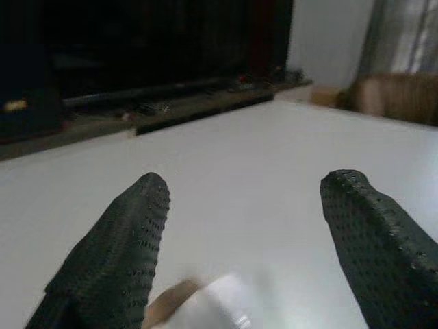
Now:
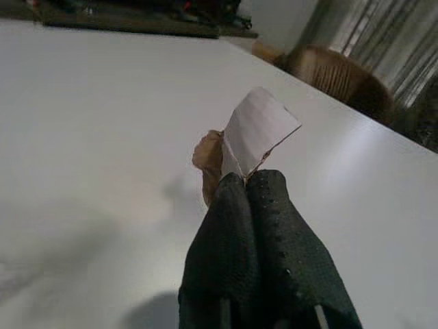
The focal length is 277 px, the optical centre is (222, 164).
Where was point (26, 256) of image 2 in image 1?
hidden
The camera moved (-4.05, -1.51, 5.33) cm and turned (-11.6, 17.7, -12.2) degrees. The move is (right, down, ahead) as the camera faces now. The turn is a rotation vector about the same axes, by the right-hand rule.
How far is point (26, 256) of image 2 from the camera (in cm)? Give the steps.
Same point in image 1: hidden, so can't triangulate
Estimated depth ≈ 16.0 cm
